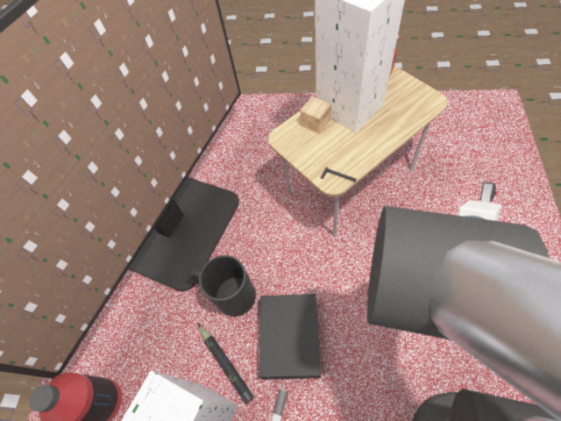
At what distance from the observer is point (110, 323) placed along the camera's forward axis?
63.6 centimetres

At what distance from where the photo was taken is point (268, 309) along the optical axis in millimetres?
581

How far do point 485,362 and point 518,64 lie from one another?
1.92 metres

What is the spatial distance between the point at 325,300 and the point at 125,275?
1.220 ft

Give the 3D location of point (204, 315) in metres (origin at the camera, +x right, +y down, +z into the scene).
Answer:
(-0.131, 0.181, 0.627)

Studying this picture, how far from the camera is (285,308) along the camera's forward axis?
0.58 m

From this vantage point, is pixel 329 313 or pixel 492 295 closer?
pixel 492 295

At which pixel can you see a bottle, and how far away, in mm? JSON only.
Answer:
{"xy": [77, 398], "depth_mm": 479}

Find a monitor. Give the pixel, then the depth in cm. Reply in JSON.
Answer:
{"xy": [103, 160], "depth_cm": 47.2}

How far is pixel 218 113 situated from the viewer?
70.5 centimetres

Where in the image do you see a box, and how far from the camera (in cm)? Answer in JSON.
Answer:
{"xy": [288, 337], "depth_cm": 55.7}

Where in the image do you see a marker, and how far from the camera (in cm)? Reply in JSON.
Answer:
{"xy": [227, 367], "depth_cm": 56.7}

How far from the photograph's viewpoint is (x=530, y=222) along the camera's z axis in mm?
653

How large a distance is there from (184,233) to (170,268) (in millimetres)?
72

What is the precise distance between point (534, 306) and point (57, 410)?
1.766ft

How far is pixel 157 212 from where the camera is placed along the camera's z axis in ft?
2.02

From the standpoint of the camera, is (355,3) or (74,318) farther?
(74,318)

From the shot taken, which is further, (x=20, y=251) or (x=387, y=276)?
(x=20, y=251)

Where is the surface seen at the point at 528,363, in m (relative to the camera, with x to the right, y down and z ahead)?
(0.119, 0.073, 0.174)

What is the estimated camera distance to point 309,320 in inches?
22.30

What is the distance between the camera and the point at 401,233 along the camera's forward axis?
25.8 cm
